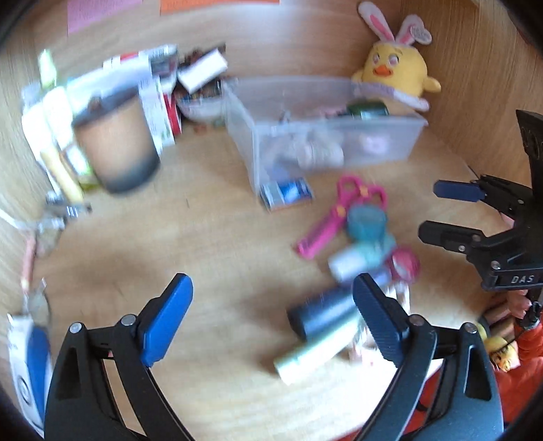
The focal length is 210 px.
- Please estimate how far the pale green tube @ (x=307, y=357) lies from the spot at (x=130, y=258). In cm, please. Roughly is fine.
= 17
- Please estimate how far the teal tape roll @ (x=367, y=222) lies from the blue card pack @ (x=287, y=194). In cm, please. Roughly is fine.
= 8
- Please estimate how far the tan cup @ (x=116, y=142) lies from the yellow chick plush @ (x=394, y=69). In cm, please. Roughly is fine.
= 46
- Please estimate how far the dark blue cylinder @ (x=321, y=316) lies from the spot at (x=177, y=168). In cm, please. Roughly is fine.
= 23
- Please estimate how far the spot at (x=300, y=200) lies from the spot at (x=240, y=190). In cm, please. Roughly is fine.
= 6
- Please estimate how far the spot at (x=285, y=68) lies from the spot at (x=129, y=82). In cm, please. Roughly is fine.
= 30
